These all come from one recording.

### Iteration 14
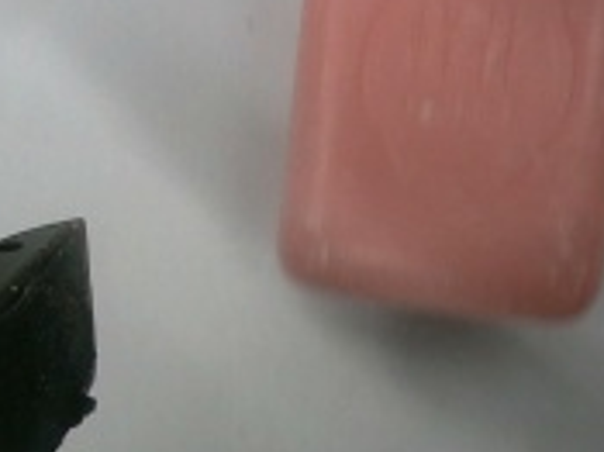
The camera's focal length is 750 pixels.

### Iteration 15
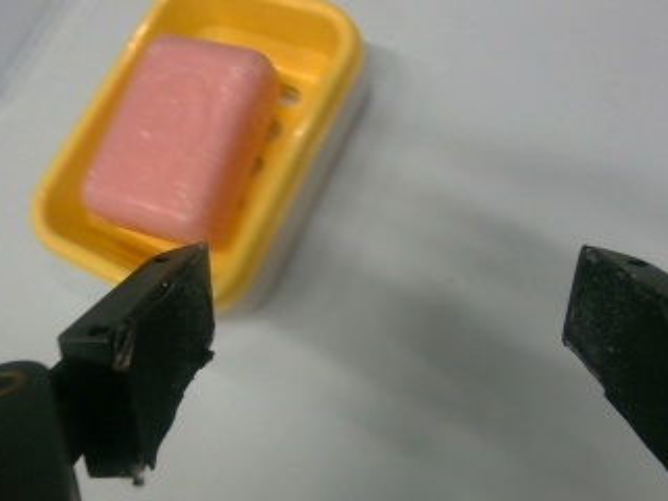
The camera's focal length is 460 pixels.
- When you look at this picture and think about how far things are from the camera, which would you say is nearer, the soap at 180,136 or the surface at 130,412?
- The surface at 130,412
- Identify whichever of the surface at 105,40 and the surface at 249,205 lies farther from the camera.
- The surface at 105,40
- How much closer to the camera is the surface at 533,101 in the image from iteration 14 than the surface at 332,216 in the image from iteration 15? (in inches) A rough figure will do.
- 3 in
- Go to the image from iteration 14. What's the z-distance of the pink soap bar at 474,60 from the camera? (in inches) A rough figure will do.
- 4 in
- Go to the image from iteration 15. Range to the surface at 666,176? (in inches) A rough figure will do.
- 7 in
